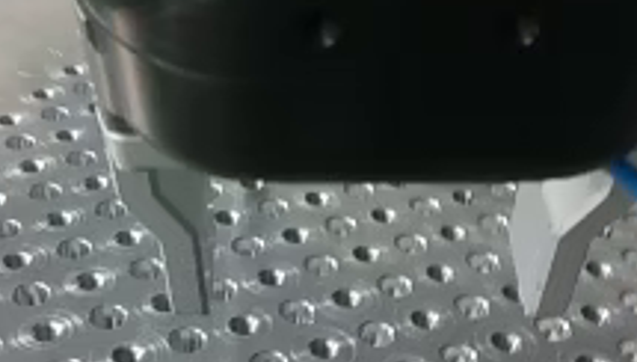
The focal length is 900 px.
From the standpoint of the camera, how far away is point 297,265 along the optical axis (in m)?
0.233

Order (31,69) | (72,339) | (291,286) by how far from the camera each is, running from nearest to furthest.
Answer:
(72,339), (291,286), (31,69)

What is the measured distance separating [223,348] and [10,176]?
0.092 metres

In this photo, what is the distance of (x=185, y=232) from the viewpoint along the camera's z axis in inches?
6.44

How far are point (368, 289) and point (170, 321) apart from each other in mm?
51

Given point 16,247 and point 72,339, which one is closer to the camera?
point 72,339

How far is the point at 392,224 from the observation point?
0.253 metres

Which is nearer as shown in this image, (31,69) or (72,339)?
(72,339)

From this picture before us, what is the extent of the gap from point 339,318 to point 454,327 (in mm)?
28

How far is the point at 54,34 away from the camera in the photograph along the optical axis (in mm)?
336

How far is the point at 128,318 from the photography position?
20.8 cm

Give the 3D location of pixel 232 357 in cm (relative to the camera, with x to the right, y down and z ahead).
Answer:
(-1.9, 4.0, 20.1)

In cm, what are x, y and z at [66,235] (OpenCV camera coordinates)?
(-6.6, 1.4, 23.3)

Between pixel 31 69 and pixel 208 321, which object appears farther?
pixel 31 69

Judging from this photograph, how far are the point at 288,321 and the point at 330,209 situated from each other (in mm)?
51

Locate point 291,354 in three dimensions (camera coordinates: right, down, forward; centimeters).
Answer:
(-0.6, 4.0, 20.3)

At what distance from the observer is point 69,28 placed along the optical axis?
1.125 ft

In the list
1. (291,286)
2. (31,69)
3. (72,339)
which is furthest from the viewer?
(31,69)

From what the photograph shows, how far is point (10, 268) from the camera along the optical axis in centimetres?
21.9

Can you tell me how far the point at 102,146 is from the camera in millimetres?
273

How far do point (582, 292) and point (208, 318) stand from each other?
98 millimetres

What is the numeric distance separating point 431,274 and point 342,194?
4.0 cm

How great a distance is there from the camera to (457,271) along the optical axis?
9.33 inches
